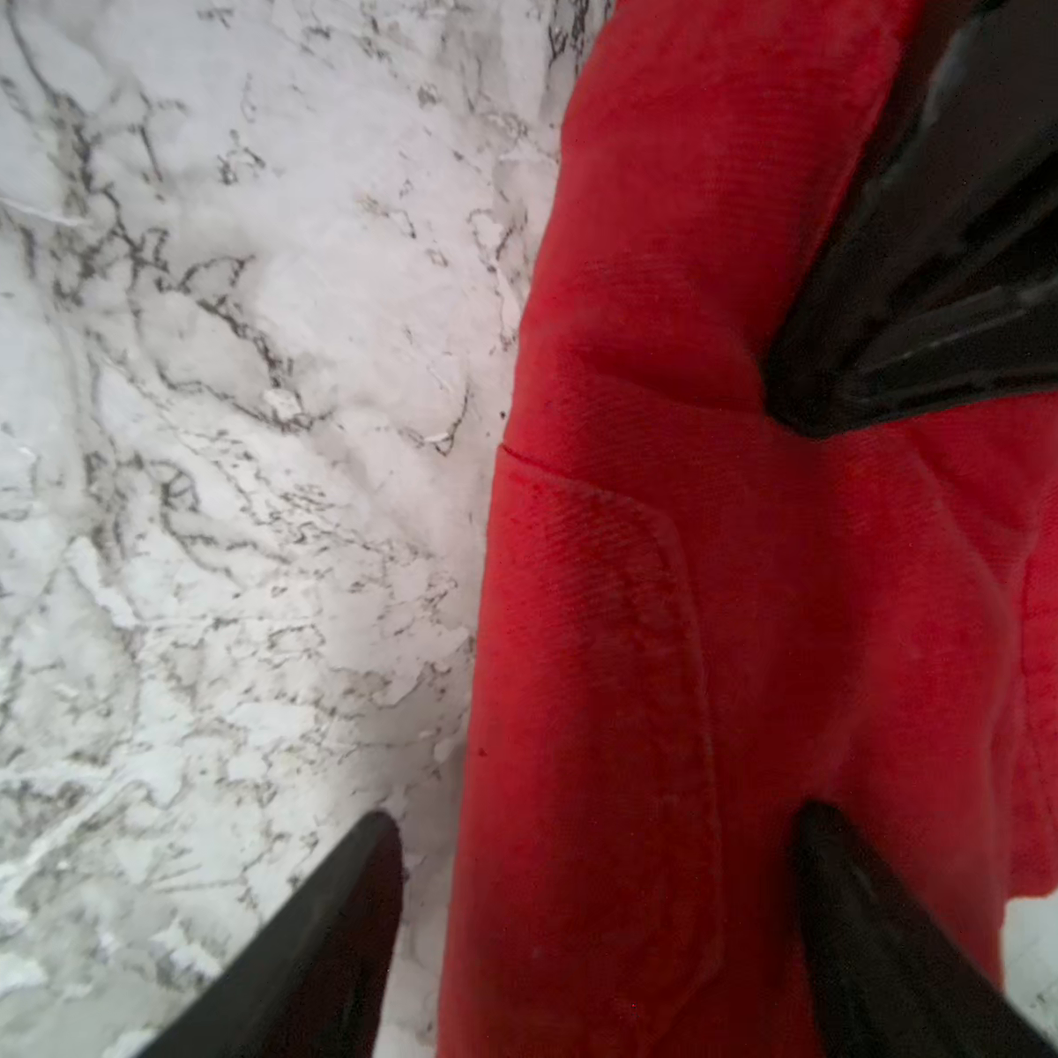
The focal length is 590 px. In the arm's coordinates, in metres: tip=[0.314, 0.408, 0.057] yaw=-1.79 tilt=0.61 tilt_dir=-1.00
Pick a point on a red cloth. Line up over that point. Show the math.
Red cloth: pixel (778, 614)
Where the gripper would land: (600, 853)
Gap right in the image ≈ 0.028 m
Gap up in the image ≈ 0.036 m
Image right, in the arm's axes = (cos(yaw), sin(yaw)) = (cos(-1.79), sin(-1.79)) = (-0.217, -0.976)
Image up, in the arm's axes = (-sin(yaw), cos(yaw)) = (0.976, -0.217)
Move = gap right × image right + gap up × image up = 0.028 × (-0.217, -0.976) + 0.036 × (0.976, -0.217) = (0.029, -0.035) m
New position = tip + move = (0.314, 0.408) + (0.029, -0.035) = (0.343, 0.373) m
Distance to move = √(0.029² + (-0.035)²) = 0.045 m
Lined up before moving (within 0.02 m)? 0.045 ≥ 0.02, so no
